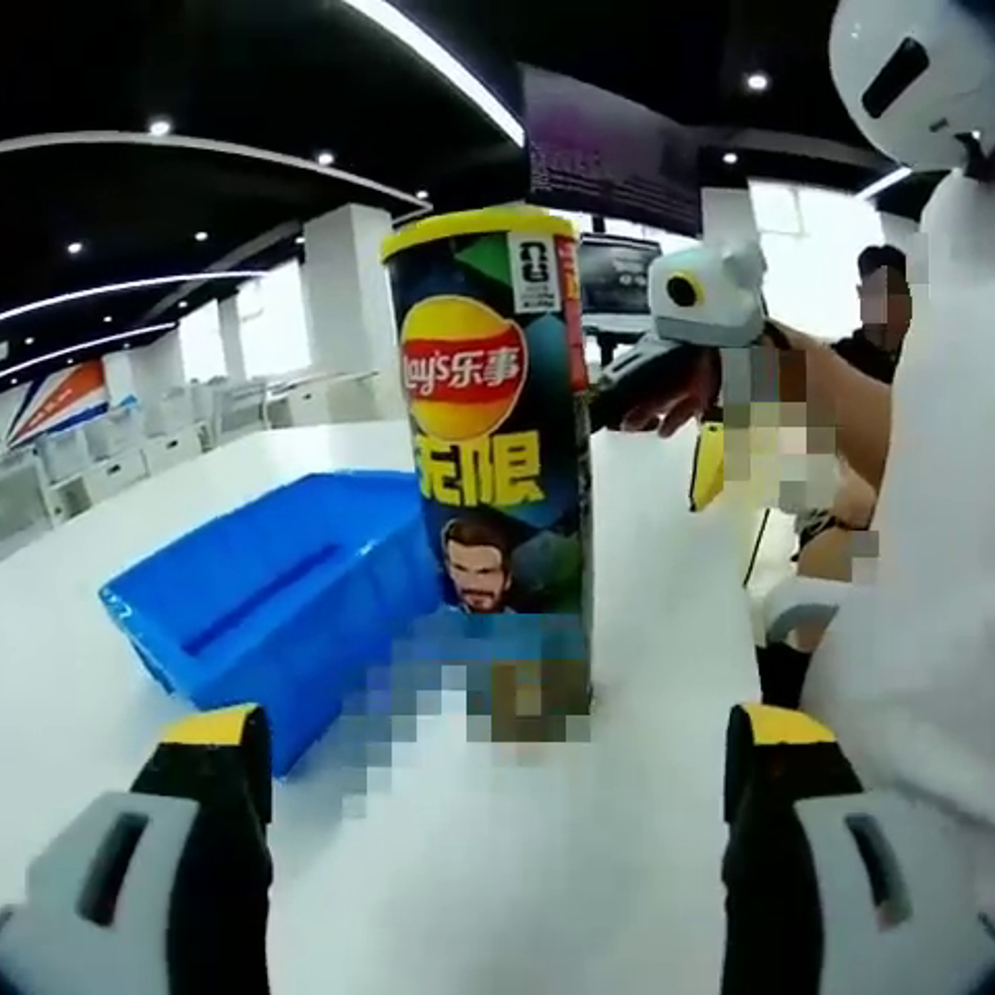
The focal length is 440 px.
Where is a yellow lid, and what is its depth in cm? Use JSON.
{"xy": [494, 218], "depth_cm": 10.3}
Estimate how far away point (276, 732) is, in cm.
15.9
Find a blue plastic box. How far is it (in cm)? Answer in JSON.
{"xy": [272, 595], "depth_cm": 31.4}
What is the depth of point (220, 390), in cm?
220.8
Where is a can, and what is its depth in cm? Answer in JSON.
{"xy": [486, 285], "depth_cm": 11.1}
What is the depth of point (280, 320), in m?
4.761
